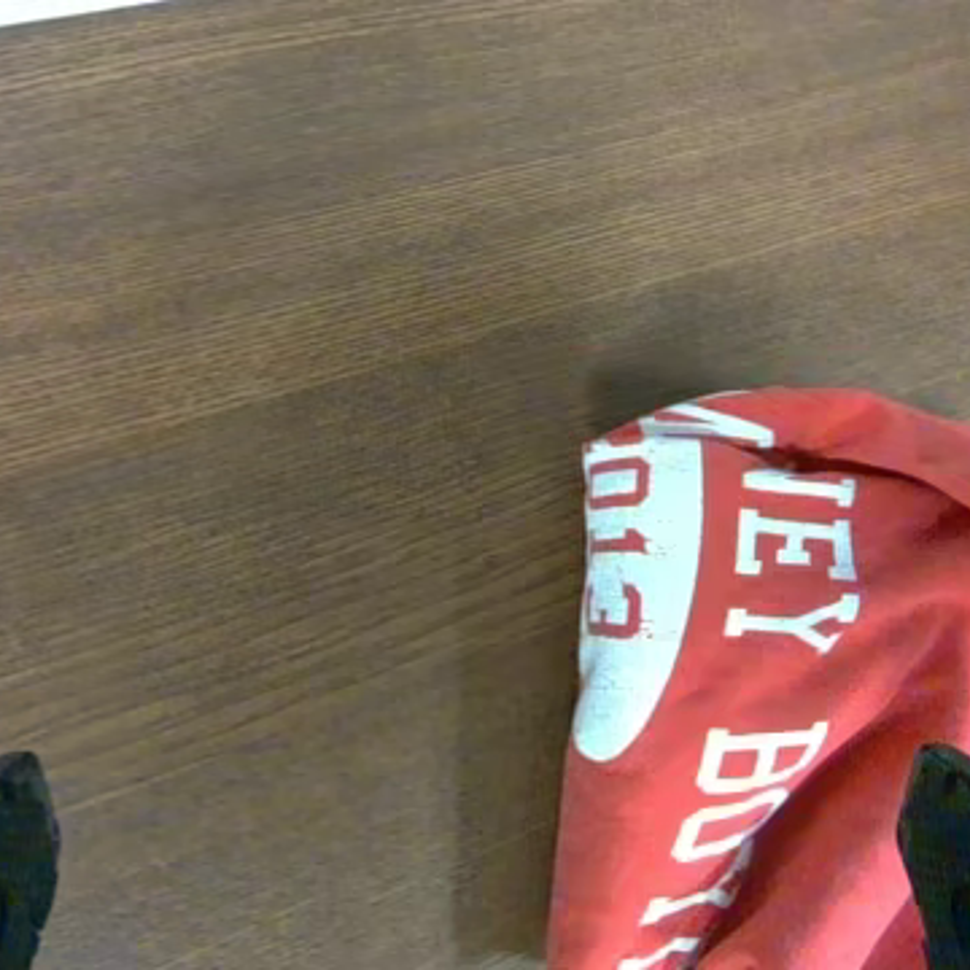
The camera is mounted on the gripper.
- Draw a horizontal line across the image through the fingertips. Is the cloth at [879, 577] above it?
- yes
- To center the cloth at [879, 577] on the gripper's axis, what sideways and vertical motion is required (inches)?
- 4.9 inches to the right, 2.9 inches down
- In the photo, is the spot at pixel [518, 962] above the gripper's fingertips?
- no
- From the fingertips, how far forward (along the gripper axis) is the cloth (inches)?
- approx. 6.3 inches
